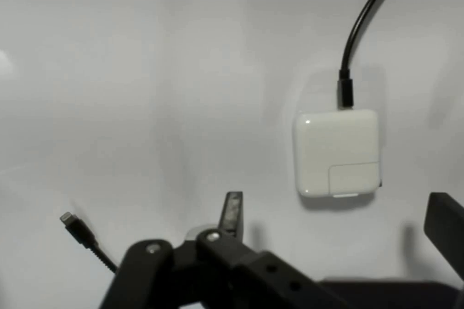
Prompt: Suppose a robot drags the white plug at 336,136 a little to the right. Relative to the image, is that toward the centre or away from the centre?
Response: away from the centre

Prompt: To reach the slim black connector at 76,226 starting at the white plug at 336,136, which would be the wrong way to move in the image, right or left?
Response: right

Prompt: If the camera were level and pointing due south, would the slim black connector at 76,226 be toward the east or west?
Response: east

